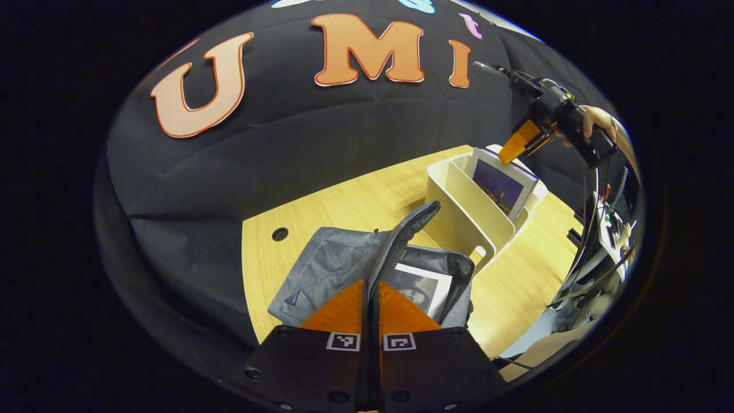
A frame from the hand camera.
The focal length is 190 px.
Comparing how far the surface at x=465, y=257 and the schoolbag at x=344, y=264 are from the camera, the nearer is the surface at x=465, y=257.
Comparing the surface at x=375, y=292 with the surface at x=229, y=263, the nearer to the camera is the surface at x=375, y=292.
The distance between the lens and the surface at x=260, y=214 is 62.3 centimetres.
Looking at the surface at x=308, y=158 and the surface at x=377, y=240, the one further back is the surface at x=308, y=158.
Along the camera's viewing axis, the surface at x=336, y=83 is 38.9 centimetres out.
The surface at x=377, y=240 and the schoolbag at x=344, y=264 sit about 10.7 centimetres from each other.
